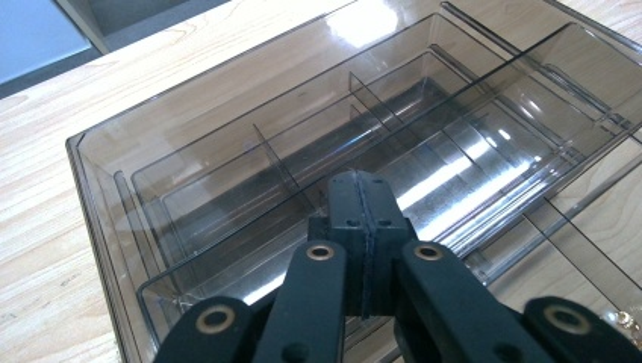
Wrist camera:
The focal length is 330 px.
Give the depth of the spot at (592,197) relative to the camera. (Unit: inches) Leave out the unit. 9
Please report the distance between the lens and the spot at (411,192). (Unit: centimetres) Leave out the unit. 22
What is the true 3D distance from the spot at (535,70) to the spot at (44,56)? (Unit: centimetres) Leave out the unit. 138
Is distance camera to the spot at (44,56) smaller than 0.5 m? no
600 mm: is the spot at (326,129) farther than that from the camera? no
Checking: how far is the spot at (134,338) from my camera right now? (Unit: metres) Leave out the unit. 0.10
